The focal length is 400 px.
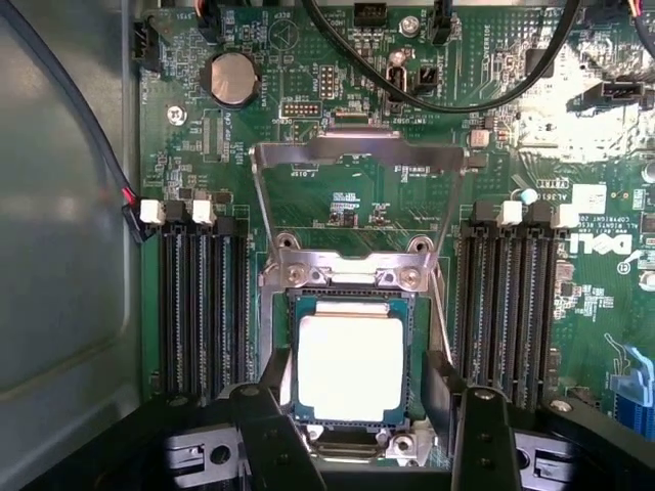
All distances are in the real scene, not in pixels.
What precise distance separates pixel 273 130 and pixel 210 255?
2.31 inches

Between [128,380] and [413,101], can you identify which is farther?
[128,380]

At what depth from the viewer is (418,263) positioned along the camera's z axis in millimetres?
164

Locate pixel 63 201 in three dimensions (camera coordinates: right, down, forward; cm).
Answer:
(-8.6, -1.6, 13.0)

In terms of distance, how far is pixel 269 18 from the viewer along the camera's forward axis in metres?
0.165

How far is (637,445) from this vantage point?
0.082 meters

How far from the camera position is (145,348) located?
0.177 meters

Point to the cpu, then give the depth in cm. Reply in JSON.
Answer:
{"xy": [349, 367], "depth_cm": 16.5}

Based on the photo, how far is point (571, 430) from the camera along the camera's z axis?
91 millimetres

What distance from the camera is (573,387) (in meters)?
0.170

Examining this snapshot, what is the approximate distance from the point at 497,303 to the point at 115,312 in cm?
15.6

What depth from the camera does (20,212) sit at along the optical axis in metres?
0.113

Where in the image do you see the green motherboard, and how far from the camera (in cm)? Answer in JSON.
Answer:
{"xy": [256, 123], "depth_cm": 16.8}

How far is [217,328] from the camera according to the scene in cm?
17.3

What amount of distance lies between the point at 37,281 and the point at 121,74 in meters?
0.090

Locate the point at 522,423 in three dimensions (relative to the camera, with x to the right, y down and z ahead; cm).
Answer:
(4.8, 4.2, 9.7)

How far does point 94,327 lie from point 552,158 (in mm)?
191

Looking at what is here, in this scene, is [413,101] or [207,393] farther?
[207,393]
